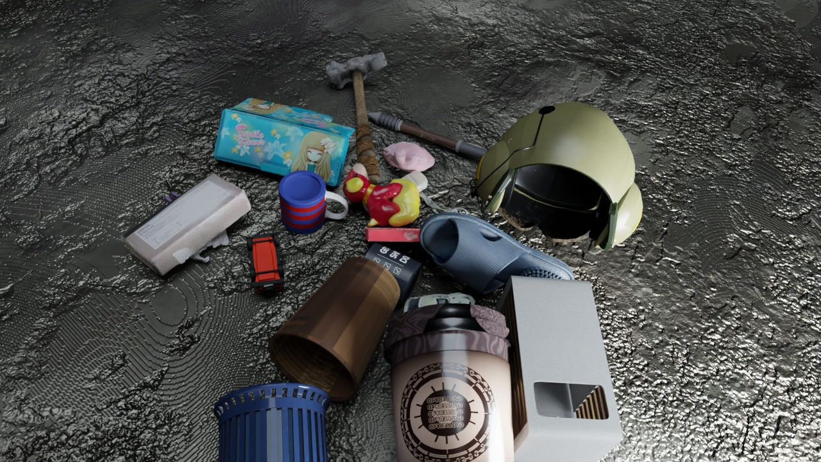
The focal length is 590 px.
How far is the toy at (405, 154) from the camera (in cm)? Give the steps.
Opposite edges: (383, 150), (434, 163)
Physical size ≈ 9.6 cm
Size in the image = √((434 − 383)² + (163 − 150)²) = 53 px
Distance from the camera = focal length × physical size / size in the image = 590 × 9.6 / 53 = 106.9 cm
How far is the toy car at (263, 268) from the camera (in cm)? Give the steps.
Opposite edges: (262, 234), (269, 296)
Physical size ≈ 9.6 cm
Size in the image = √((269 − 262)² + (296 − 234)²) = 62 px
Distance from the camera = focal length × physical size / size in the image = 590 × 9.6 / 62 = 91.4 cm
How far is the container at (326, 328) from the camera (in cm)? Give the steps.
Opposite edges: (366, 258), (304, 384)
Physical size ≈ 19.6 cm
Size in the image = √((366 − 304)² + (384 − 258)²) = 140 px
Distance from the camera = focal length × physical size / size in the image = 590 × 19.6 / 140 = 82.6 cm
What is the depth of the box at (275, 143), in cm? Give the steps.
Opposite edges: (218, 126), (346, 153)
Physical size ≈ 23.5 cm
Size in the image = √((346 − 218)² + (153 − 126)²) = 131 px
Distance from the camera = focal length × physical size / size in the image = 590 × 23.5 / 131 = 105.8 cm
